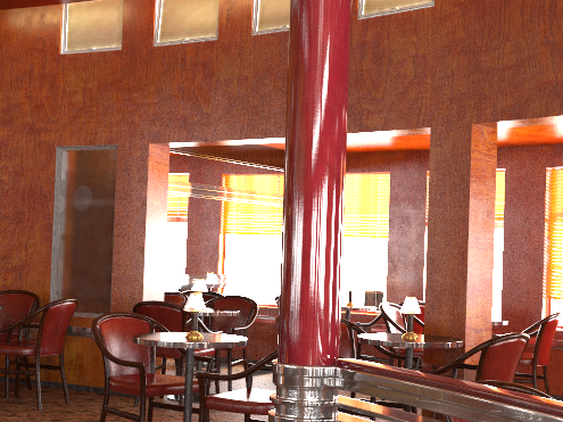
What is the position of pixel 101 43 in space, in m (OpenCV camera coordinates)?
(-1.51, -1.41, 8.56)

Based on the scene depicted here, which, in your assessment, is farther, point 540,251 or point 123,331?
point 540,251

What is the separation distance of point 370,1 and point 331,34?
381cm

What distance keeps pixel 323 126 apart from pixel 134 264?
16.9 feet

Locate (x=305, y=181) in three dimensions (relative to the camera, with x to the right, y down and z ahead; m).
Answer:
(0.08, -0.10, 3.27)

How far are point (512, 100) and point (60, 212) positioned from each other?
14.0 feet

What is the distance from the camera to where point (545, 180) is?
896 centimetres

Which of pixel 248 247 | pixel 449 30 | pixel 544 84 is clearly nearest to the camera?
pixel 544 84

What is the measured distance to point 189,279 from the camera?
8.88 meters

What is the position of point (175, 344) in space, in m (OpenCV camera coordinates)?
(-0.56, 0.70, 5.34)

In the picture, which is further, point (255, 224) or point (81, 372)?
point (255, 224)

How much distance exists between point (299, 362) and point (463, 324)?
3.17 m

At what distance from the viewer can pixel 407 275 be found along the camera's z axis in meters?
9.84

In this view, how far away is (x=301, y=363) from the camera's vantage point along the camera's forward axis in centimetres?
325

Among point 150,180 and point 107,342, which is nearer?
point 107,342

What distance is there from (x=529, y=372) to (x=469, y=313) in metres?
3.04

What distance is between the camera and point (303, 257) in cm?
326

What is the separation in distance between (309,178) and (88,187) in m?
5.55

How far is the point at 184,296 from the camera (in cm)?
886

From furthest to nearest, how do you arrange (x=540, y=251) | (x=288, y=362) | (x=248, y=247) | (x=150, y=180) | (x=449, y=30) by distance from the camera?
1. (x=248, y=247)
2. (x=540, y=251)
3. (x=150, y=180)
4. (x=449, y=30)
5. (x=288, y=362)

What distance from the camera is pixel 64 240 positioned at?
28.4 ft

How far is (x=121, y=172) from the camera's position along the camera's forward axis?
8328 mm

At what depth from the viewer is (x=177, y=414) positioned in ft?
24.2
